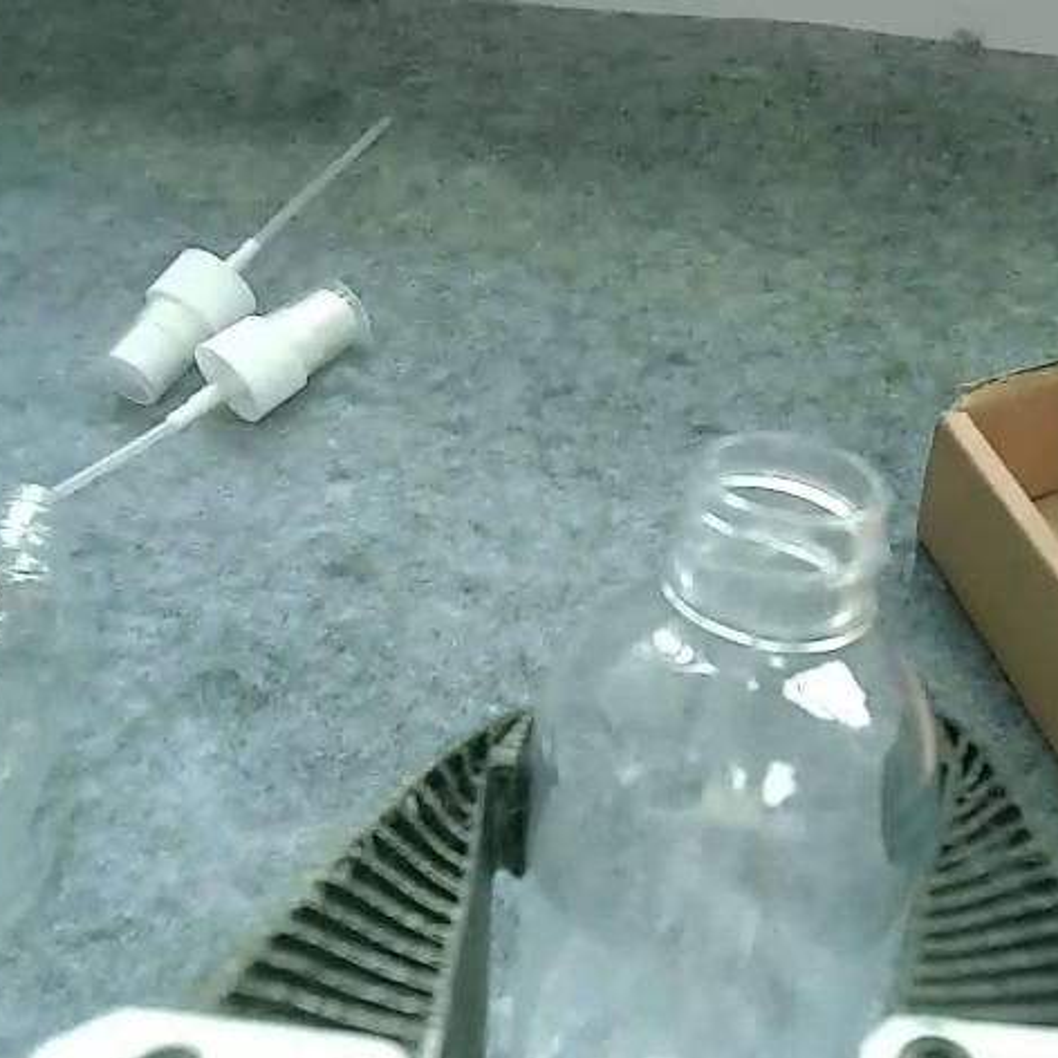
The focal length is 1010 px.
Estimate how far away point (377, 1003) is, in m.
0.079
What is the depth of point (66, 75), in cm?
37.7
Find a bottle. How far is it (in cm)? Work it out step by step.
Pixel: (734, 805)
Opposite edges: (535, 742), (936, 783)
Apparent size = √((936 - 535)² + (783 - 742)²) = 403 px
Real size ≈ 4.6 cm
Distance from the camera = focal length × real size / apparent size = 1010 × 4.6 / 403 = 11.5 cm
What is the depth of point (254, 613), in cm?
23.0
